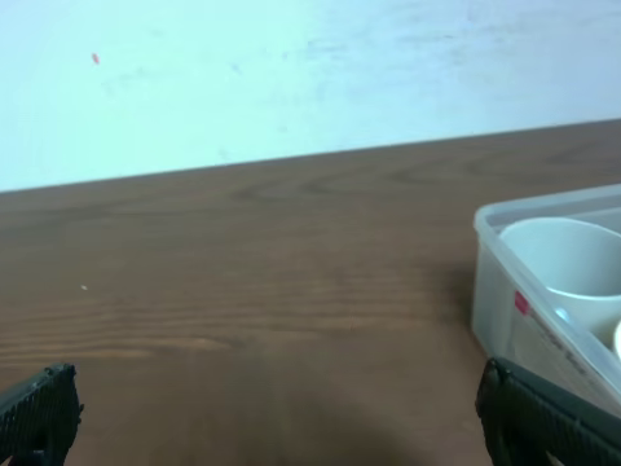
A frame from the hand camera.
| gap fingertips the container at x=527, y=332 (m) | 0.188 |
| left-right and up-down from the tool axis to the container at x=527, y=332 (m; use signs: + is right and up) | (0.137, -0.072) |
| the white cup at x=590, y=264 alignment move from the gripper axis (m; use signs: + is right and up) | (0.198, -0.058) |
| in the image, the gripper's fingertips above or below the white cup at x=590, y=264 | below |
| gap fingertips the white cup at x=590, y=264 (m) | 0.256 |
